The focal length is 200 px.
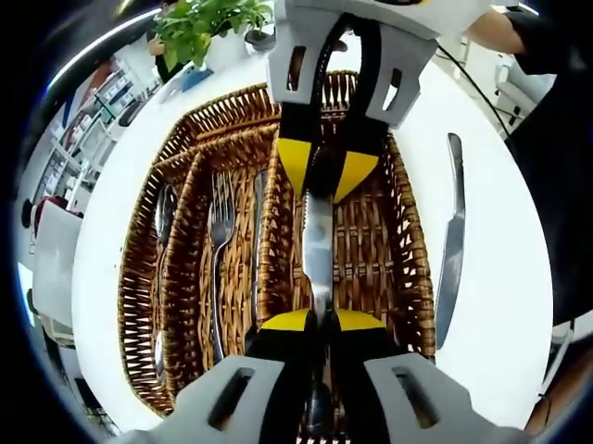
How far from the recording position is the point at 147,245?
0.158m

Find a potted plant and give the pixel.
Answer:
(206, 24)

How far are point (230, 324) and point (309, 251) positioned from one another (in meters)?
0.088

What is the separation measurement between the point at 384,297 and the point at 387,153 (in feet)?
0.328

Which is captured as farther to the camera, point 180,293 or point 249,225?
point 249,225

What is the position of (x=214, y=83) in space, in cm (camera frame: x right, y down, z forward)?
(-25.8, -36.8, 34.8)

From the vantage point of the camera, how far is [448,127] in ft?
0.589

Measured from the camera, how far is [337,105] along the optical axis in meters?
0.202

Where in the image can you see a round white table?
(102,240)

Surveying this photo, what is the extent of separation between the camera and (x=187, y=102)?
33.8 centimetres

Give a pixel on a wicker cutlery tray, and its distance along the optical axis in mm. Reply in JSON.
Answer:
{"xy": [415, 267], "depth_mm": 89}

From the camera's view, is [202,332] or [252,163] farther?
[252,163]

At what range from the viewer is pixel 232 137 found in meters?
0.147

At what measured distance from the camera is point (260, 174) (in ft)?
0.573

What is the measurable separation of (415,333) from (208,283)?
0.159 meters

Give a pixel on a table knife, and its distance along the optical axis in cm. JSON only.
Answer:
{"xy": [318, 250], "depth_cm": 13.9}

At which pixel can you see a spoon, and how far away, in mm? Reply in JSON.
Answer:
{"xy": [165, 210], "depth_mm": 168}

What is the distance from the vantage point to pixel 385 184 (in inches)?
5.69

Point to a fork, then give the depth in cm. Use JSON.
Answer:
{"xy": [220, 231], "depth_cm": 16.0}

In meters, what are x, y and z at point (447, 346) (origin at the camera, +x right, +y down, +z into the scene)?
(0.101, 0.091, 0.104)

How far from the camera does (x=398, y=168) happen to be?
0.352 ft

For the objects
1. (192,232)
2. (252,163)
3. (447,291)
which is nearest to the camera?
(447,291)

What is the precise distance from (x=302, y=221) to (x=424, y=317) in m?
0.112
